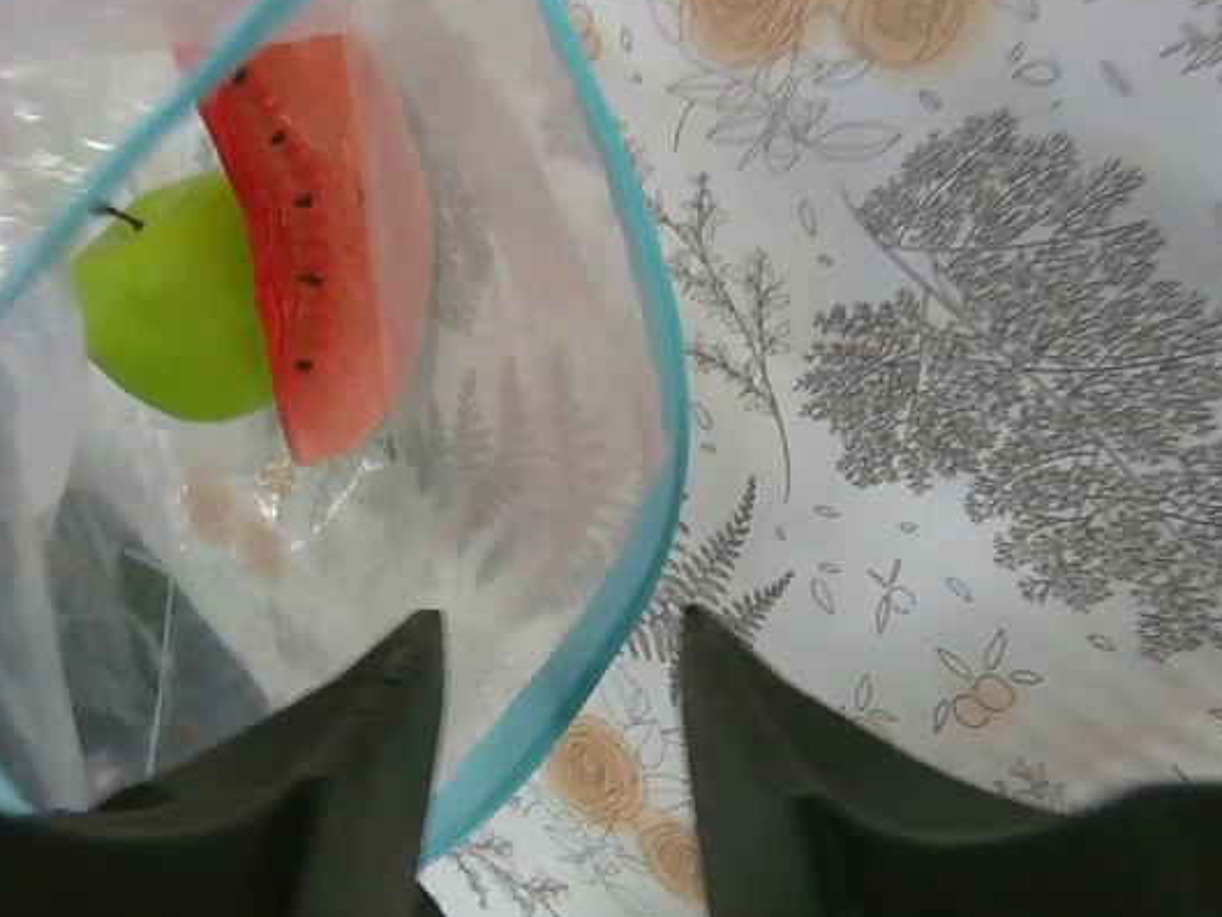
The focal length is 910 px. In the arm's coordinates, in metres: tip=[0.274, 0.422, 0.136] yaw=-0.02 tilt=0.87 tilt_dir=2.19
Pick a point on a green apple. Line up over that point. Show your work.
Green apple: at (165, 282)
Spot straight below the gripper: (816, 511)
Error right in the image ≈ -0.171 m
Error up in the image ≈ 0.061 m
Image right, in the arm's axes = (cos(yaw), sin(yaw)) = (cos(-0.02), sin(-0.02)) = (1.000, -0.020)
Image up, in the arm's axes = (-sin(yaw), cos(yaw)) = (0.020, 1.000)
Move = error right · image right + error up · image up = -0.171 · (1.000, -0.020) + 0.061 · (0.020, 1.000) = (-0.170, 0.064) m
Target = tip + move = (0.274, 0.422) + (-0.170, 0.064) = (0.104, 0.486) m
Distance to move = √((-0.170)² + 0.064²) = 0.182 m
Already lined up (within 0.02 m)? 0.182 ≥ 0.02, so no
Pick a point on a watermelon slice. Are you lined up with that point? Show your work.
Watermelon slice: at (308, 128)
Spot straight below the gripper: (816, 511)
Error right in the image ≈ -0.142 m
Error up in the image ≈ 0.105 m
Image right, in the arm's axes = (cos(yaw), sin(yaw)) = (cos(-0.02), sin(-0.02)) = (1.000, -0.020)
Image up, in the arm's axes = (-sin(yaw), cos(yaw)) = (0.020, 1.000)
Move = error right · image right + error up · image up = -0.142 · (1.000, -0.020) + 0.105 · (0.020, 1.000) = (-0.140, 0.108) m
Target = tip + move = (0.274, 0.422) + (-0.140, 0.108) = (0.134, 0.530) m
Distance to move = √((-0.140)² + 0.108²) = 0.177 m
Lined up (within 0.02 m)? 0.177 ≥ 0.02, so no
